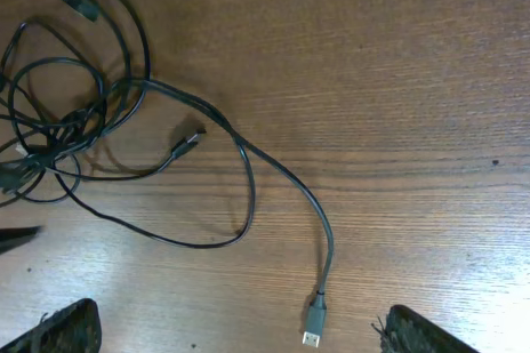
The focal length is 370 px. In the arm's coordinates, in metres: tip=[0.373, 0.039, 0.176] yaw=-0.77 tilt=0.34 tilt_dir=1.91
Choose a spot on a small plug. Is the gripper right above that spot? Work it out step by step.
Small plug: at (319, 310)
Going straight down, the gripper lands at: (326, 167)
Error right in the image ~ 0.002 m
Error up in the image ~ -0.115 m
Image right, in the arm's axes = (cos(yaw), sin(yaw)) = (cos(-0.77), sin(-0.77)) = (0.718, -0.696)
Image up, in the arm's axes = (-sin(yaw), cos(yaw)) = (0.696, 0.718)
Move = error right * image right + error up * image up = 0.002 * (0.718, -0.696) + (-0.115) * (0.696, 0.718) = (-0.079, -0.084) m
New position = tip + move = (0.373, 0.039) + (-0.079, -0.084) = (0.294, -0.045) m
Distance to move = sqrt((-0.079)**2 + (-0.084)**2) = 0.115 m
Lined up (within 0.02 m)? 0.115 >= 0.02, so no
